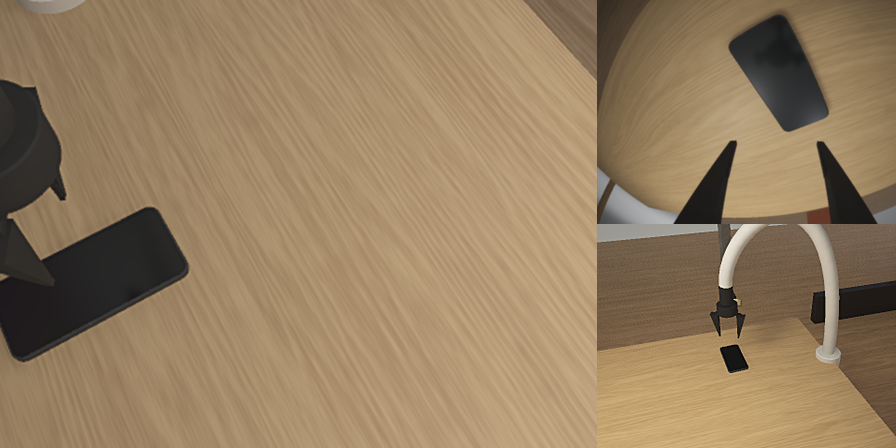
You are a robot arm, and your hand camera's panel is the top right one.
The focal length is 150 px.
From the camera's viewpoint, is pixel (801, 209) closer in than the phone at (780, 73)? nope
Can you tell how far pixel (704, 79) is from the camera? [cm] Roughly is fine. Close to 20 cm.
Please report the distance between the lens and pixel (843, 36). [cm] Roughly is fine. Roughly 13 cm from the viewpoint.
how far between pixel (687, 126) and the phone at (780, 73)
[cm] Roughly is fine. Estimated: 19 cm.
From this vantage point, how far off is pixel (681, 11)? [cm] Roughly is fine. I'd estimate 15 cm.
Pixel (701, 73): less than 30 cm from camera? yep
